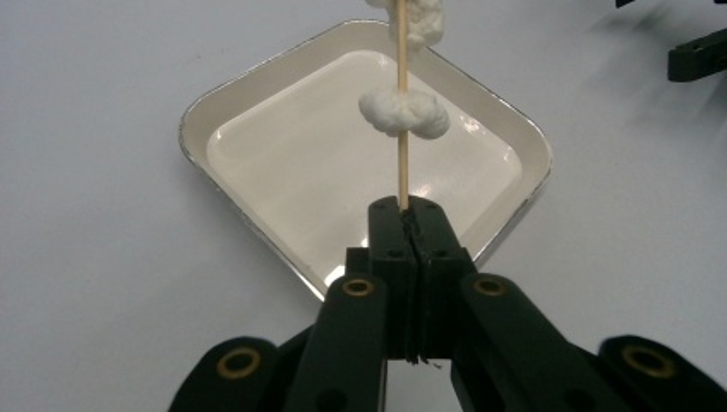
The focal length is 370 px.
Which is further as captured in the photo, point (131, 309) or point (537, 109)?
point (537, 109)

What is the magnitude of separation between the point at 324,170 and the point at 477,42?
16.1 centimetres

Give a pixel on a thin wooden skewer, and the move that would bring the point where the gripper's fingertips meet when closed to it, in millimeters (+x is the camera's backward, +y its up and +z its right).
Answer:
(403, 129), offset (10, 27, 1)

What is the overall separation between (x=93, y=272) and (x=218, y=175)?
0.065 metres

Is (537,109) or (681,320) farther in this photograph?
(537,109)

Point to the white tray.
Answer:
(259, 213)

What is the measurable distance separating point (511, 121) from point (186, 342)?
19.5cm

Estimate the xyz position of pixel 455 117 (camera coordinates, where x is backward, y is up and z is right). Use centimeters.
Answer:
(-22.1, 5.2, 5.5)

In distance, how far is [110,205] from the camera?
0.168m

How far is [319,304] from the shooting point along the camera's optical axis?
15.8 centimetres

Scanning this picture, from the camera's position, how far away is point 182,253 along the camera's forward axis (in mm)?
162

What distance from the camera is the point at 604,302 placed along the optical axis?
0.573 feet

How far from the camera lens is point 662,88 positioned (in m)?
0.265

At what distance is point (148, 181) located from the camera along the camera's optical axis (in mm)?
177

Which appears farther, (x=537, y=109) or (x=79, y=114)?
(x=537, y=109)

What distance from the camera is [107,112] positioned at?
19.4cm

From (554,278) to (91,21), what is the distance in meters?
0.302

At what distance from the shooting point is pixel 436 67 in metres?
0.224

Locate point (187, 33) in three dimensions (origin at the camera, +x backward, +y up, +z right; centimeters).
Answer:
(-23.2, 10.8, -10.9)
